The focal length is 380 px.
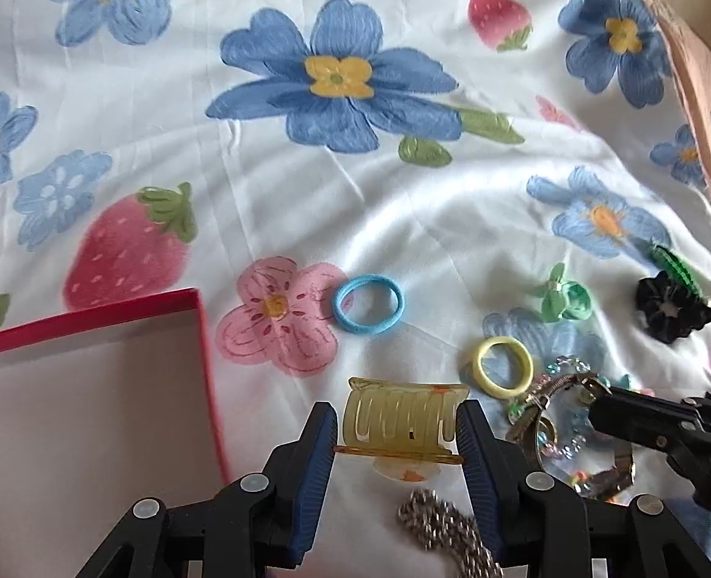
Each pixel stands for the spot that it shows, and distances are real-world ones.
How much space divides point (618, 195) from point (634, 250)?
0.097 metres

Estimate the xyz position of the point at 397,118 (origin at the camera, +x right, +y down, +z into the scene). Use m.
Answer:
(0.036, -0.160, 0.333)

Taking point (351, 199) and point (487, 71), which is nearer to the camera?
point (351, 199)

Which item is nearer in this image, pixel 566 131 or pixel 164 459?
pixel 164 459

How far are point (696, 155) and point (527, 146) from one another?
401 millimetres

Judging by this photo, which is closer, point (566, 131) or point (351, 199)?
point (351, 199)

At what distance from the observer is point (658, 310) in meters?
0.212

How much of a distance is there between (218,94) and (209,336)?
265mm

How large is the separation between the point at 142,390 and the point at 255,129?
24.3 cm

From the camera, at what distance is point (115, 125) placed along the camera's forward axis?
0.968 feet

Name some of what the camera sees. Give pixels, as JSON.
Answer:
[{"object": "shallow red-walled box", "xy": [207, 362]}]

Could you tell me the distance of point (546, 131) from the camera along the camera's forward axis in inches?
14.98

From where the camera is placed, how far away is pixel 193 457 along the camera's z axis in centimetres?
13.1

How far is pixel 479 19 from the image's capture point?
40.5cm

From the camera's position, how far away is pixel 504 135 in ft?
1.145

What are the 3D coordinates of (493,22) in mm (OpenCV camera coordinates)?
(178, -373, 411)

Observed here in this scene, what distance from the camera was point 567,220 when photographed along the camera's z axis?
10.80 inches

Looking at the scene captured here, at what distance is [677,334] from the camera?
206 millimetres
